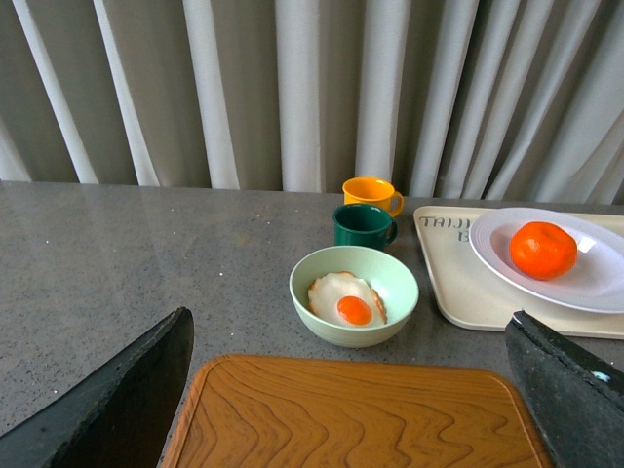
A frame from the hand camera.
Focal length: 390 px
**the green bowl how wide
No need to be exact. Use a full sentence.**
A gripper closing on the green bowl needs an opening of about 12 cm.

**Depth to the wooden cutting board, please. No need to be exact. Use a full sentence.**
The picture puts the wooden cutting board at a depth of 32 cm.

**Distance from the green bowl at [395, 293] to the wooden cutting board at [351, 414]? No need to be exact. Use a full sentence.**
distance from the wooden cutting board to the green bowl is roughly 15 cm

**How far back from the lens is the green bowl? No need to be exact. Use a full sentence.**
The depth of the green bowl is 43 cm.

